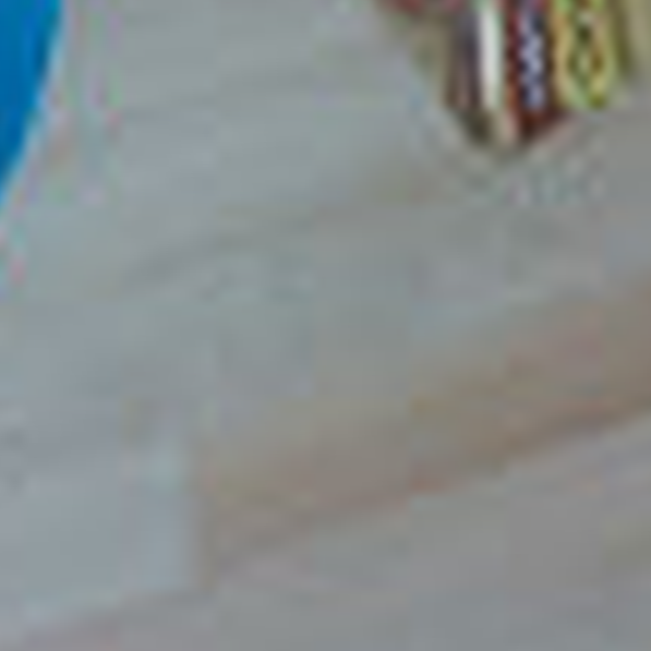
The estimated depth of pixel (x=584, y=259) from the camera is 449 mm.
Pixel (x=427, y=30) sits 287 mm from the camera.
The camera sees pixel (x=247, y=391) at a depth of 428 mm.
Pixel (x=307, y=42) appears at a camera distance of 400 mm.
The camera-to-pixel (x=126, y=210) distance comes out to 400 mm.
